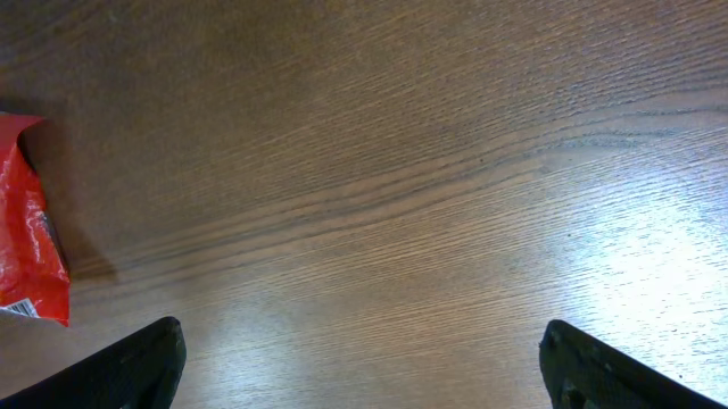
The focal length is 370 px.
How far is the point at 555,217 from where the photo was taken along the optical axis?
0.698ft

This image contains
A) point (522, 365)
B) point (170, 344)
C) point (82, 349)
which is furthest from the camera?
point (82, 349)

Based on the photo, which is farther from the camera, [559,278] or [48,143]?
[48,143]

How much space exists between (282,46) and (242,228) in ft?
0.393

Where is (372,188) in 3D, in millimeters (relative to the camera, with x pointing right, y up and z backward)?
(7, 9, -225)

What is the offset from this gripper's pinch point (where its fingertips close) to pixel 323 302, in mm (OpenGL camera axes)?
(-26, -35, -164)

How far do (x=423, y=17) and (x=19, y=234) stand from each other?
314 millimetres

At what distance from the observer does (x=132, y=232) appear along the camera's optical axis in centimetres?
26.7

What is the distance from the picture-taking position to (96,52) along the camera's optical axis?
22.7 cm

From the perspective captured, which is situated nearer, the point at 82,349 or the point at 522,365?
the point at 522,365

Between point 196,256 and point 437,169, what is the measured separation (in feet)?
0.587

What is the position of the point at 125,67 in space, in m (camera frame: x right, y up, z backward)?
(-0.146, 0.084, -0.227)

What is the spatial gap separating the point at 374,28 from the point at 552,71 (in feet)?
0.312

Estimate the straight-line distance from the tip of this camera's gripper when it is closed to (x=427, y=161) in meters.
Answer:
0.139

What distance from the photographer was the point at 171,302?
0.924 feet

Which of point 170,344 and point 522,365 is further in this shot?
point 522,365

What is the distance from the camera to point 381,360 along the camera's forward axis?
0.266 m

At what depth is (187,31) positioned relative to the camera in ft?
0.701

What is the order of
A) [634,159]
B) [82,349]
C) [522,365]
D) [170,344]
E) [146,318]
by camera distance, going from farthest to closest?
1. [82,349]
2. [146,318]
3. [522,365]
4. [634,159]
5. [170,344]

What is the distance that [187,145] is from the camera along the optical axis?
237 millimetres

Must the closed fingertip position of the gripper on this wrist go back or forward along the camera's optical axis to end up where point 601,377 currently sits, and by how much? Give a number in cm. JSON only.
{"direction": "back", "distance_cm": 2.3}

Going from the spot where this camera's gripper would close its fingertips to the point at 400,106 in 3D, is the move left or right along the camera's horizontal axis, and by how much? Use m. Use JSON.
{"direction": "right", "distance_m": 0.023}

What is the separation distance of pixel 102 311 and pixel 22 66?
0.188 metres

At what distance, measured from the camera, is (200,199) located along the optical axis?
0.814ft

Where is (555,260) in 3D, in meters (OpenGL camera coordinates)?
(0.117, -0.035, -0.221)

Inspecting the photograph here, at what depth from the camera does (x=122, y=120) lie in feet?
0.785

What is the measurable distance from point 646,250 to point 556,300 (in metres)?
0.057
